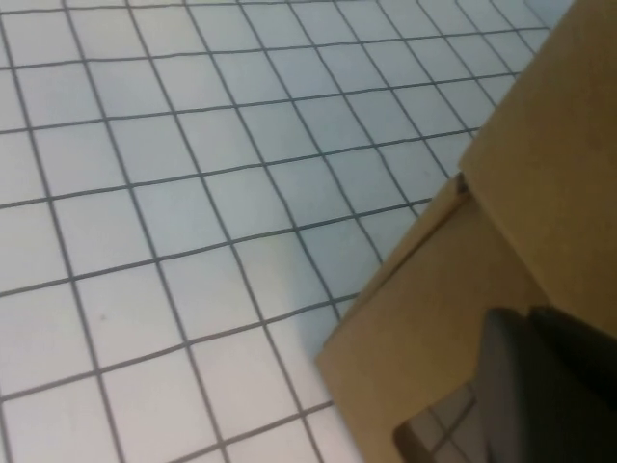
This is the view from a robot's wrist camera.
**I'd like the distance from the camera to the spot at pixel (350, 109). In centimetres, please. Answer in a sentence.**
The spot at pixel (350, 109) appears at a camera distance of 41.3 cm.

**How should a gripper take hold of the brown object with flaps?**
Pinch the edge of a flap gently so that it doesn't crease or tear.

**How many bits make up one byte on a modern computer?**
Eight bits

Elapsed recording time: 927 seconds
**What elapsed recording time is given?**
927 seconds

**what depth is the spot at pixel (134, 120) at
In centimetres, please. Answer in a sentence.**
The spot at pixel (134, 120) has a depth from the camera of 35.4 cm.

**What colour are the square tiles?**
White

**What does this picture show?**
A brown cardboard-like object with flaps rests on a white tiled surface with dark grid lines, with a blurry dark shape in the lower right corner.

